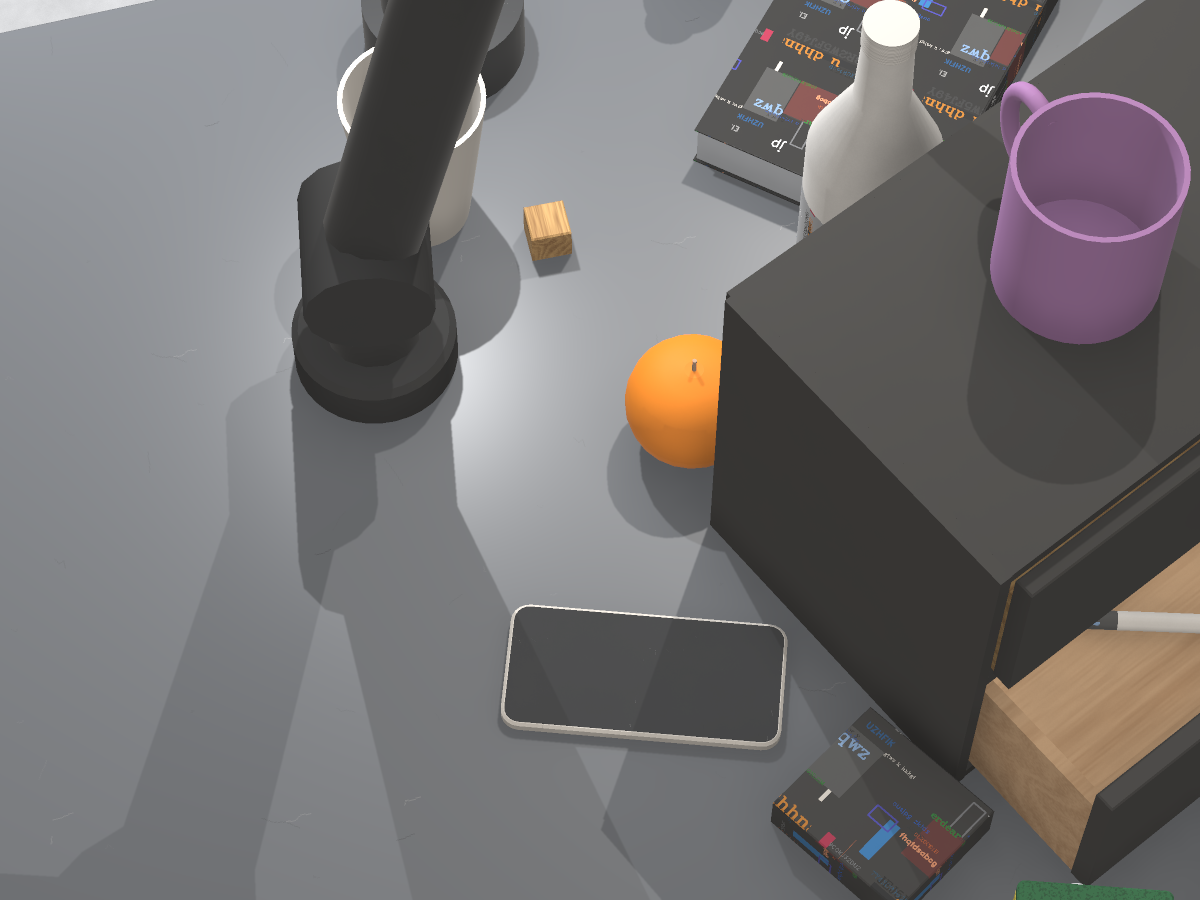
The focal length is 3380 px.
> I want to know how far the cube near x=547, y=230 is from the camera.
2.03m
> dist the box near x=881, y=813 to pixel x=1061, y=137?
0.39m
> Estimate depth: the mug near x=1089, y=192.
1.76m
